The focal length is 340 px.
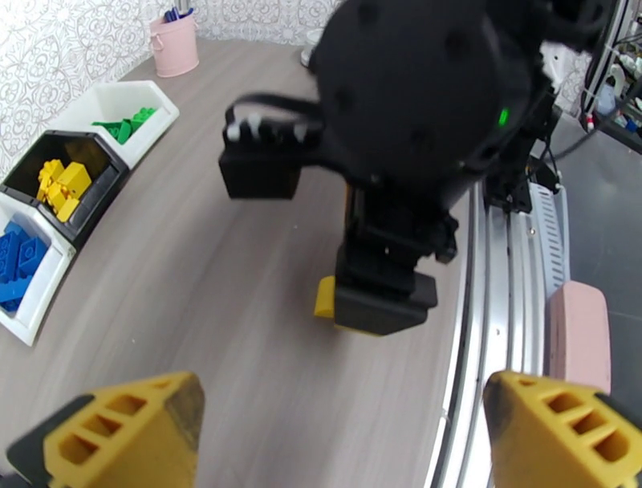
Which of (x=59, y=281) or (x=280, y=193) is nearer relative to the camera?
(x=280, y=193)

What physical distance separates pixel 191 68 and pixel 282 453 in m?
0.646

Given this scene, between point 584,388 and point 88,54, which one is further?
point 88,54

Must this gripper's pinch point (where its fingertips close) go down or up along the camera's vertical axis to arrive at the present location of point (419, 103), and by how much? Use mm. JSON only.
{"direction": "up", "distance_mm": 82}

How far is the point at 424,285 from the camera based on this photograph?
191 mm

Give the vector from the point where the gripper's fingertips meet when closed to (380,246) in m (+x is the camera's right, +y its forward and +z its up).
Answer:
(0.021, 0.086, 0.041)

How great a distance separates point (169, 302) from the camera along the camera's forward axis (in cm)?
27.4

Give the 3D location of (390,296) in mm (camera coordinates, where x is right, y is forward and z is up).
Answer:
(29, 179, -34)

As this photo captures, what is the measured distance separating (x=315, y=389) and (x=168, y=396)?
191mm

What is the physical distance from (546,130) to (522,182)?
0.281ft

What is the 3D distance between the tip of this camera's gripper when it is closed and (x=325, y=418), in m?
0.167

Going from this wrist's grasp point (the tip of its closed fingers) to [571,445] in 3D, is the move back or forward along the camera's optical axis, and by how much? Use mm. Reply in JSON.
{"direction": "back", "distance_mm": 46}

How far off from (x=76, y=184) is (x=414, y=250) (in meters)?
0.415

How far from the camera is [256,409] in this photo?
227 mm

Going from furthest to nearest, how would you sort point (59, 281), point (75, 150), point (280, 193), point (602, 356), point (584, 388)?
point (75, 150)
point (59, 281)
point (602, 356)
point (280, 193)
point (584, 388)

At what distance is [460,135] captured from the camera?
77 millimetres

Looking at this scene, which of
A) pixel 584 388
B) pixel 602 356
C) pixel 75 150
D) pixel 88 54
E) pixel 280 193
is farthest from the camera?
pixel 88 54

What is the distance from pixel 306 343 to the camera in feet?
0.873

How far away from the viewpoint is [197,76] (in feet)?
1.743

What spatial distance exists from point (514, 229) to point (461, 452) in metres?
0.258

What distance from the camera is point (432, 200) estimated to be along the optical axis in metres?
0.171

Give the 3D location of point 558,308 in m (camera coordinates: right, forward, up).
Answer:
(0.222, 0.273, -0.075)

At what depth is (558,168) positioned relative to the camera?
45.0 cm

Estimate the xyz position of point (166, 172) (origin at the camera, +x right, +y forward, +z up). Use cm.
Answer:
(-21.3, 37.3, 7.6)

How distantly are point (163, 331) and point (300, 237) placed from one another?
16.2 centimetres

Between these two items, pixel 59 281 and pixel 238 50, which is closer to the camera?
pixel 59 281

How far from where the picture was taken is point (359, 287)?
17.7 cm
